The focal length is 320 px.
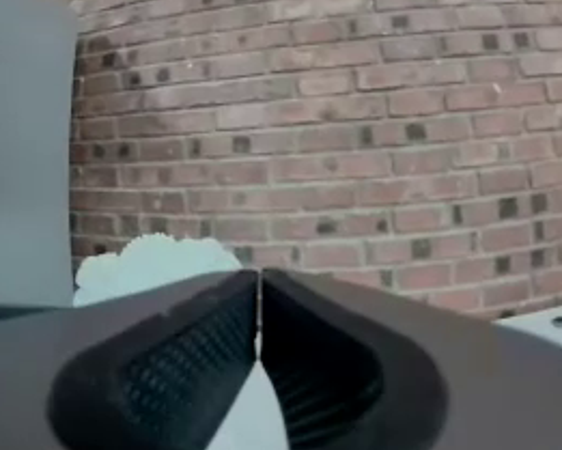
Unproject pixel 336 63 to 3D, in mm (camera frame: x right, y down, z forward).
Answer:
(121, -324, 609)

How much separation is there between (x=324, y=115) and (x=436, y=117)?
231 mm

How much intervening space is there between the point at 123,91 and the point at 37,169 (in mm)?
270

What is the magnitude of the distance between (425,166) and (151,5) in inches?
29.17

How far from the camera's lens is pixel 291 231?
690mm

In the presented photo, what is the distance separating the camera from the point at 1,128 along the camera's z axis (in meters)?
0.470

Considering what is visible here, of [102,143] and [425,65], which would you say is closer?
[425,65]

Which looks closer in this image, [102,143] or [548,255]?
[548,255]

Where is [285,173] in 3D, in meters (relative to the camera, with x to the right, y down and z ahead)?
(0.009, -0.103, 0.669)

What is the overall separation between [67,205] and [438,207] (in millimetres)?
807

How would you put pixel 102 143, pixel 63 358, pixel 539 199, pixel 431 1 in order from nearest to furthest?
1. pixel 63 358
2. pixel 431 1
3. pixel 539 199
4. pixel 102 143

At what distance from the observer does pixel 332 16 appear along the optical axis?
0.589m

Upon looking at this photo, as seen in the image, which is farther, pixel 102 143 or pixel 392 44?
pixel 102 143

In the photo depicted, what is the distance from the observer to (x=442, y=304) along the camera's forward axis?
2.223 feet

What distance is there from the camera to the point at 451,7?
21.66 inches

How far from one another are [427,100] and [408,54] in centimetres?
10.3

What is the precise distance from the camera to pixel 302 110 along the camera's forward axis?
0.639 metres

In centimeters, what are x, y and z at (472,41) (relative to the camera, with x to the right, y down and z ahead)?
(41.9, -35.4, 56.1)

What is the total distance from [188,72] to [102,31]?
0.964 ft

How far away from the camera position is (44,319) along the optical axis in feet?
0.237

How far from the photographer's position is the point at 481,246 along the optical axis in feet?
2.114

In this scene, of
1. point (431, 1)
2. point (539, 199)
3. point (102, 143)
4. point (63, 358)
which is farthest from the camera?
point (102, 143)

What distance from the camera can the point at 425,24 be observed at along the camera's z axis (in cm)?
56.7
